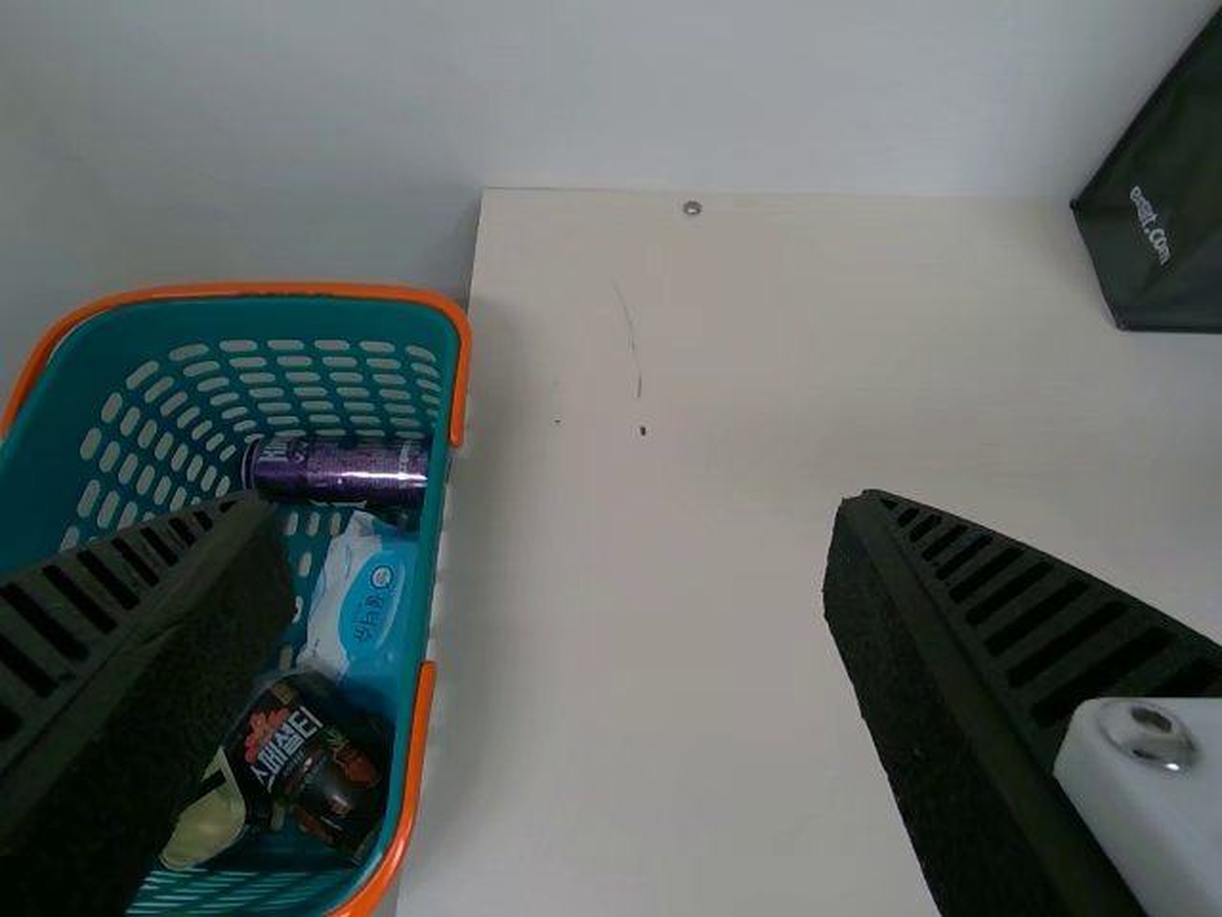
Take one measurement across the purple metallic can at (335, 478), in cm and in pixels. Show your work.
Real size ≈ 5.0 cm
Opposite edges: (335, 440), (335, 503)
Size in the image = 503 - 440 = 63 px
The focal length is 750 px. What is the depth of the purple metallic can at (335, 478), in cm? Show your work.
Distance = focal length × real size / size in the image = 750 × 5.0 / 63 = 59.5 cm
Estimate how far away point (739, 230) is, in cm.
58.7
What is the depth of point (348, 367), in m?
0.56
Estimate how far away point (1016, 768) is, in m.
0.07
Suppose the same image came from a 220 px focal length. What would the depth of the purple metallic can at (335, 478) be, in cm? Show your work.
Distance = focal length × real size / size in the image = 220 × 5.0 / 63 = 17.5 cm
